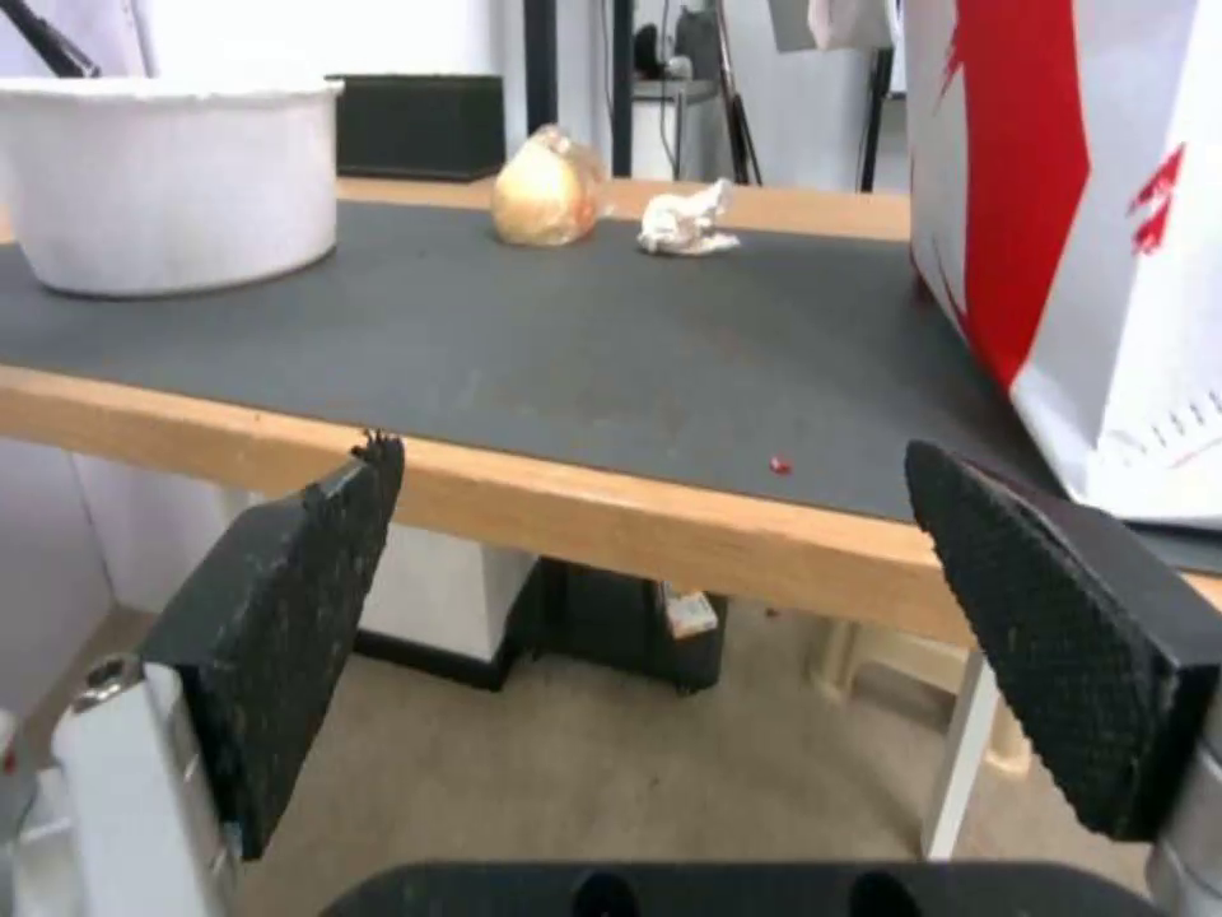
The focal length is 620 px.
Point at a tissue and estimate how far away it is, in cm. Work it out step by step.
Pixel: (688, 220)
Edges: (640, 228), (719, 216)
Size in the image = √((719 − 640)² + (228 − 216)²) = 80 px
Physical size ≈ 6.2 cm
Depth = focal length × physical size ÷ size in the image = 620 × 6.2 ÷ 80 = 48.0 cm
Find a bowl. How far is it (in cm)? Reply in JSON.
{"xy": [166, 178], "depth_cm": 36.4}
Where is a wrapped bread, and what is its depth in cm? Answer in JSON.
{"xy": [547, 189], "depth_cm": 50.6}
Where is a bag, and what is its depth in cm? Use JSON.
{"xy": [1082, 218], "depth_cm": 20.2}
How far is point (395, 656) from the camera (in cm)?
127.5
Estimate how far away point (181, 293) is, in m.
0.400
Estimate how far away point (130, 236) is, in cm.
37.5
